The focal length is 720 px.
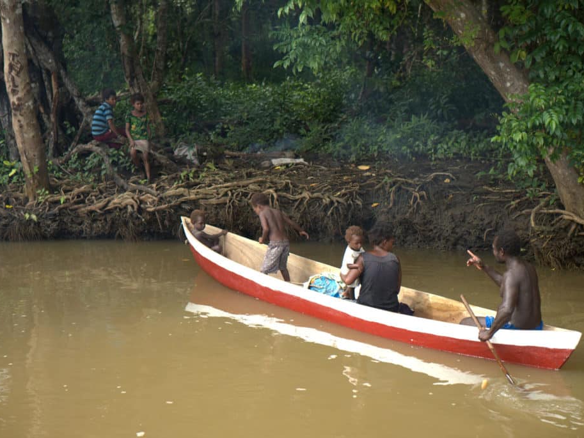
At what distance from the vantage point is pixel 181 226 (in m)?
11.2

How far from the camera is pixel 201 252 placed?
8.93 metres

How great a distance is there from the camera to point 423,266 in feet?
32.2

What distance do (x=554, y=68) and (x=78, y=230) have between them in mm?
7803

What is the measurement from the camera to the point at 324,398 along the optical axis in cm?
532

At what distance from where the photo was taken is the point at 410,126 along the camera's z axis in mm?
12288

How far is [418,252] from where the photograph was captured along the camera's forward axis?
10725mm

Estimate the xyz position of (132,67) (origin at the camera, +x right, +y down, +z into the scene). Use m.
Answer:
(-2.79, -2.64, 12.55)

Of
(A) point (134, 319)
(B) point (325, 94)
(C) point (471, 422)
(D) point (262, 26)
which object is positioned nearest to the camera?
(C) point (471, 422)

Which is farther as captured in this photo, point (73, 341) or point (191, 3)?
point (191, 3)

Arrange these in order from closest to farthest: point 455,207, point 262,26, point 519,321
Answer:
point 519,321
point 455,207
point 262,26

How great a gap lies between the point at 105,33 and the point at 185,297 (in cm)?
791

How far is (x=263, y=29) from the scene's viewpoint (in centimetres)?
1998

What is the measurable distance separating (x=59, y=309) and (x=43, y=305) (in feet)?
1.03

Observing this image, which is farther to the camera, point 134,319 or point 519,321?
point 134,319

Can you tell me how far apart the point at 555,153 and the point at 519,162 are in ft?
1.47

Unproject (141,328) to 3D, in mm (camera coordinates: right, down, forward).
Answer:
(-1489, 1085, 7097)

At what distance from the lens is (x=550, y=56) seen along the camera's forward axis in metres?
7.93

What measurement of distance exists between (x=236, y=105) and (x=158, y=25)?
7.07 feet

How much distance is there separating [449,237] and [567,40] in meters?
3.80

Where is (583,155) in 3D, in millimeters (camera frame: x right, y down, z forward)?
(3272, -718, 8088)

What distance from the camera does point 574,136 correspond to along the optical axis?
26.4ft

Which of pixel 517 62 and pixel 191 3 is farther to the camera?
pixel 191 3
